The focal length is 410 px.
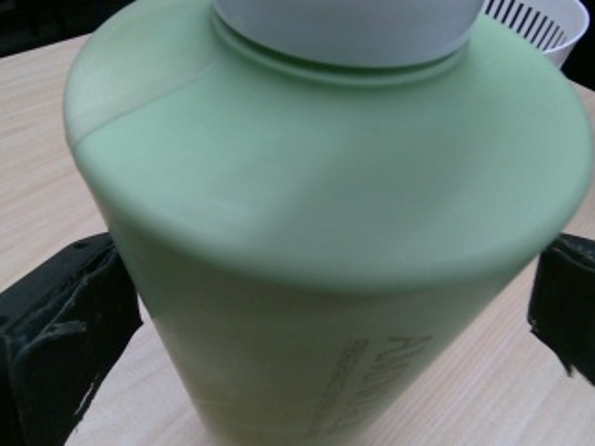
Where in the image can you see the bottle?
(322, 231)

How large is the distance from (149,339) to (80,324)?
0.534 feet

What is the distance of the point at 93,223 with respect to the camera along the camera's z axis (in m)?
0.268

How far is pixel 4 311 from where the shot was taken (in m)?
0.061

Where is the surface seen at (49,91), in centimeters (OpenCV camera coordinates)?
(-22.0, -11.6, 35.5)

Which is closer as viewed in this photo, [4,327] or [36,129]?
[4,327]

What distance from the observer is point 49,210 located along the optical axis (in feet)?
0.894

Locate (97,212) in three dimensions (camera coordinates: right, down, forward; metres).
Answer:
(-0.136, -0.007, 0.274)

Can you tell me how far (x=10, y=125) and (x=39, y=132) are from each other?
2.7 cm

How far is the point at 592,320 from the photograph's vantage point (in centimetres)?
7.5

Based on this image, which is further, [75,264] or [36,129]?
[36,129]

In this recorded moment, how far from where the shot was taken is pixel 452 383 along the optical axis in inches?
8.52

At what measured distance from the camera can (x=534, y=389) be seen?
0.217 metres

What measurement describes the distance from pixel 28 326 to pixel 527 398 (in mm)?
237

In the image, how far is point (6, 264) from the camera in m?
0.245

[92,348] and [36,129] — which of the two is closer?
[92,348]

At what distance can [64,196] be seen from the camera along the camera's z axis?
0.282 meters

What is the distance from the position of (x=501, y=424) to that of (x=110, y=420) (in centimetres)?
19.5
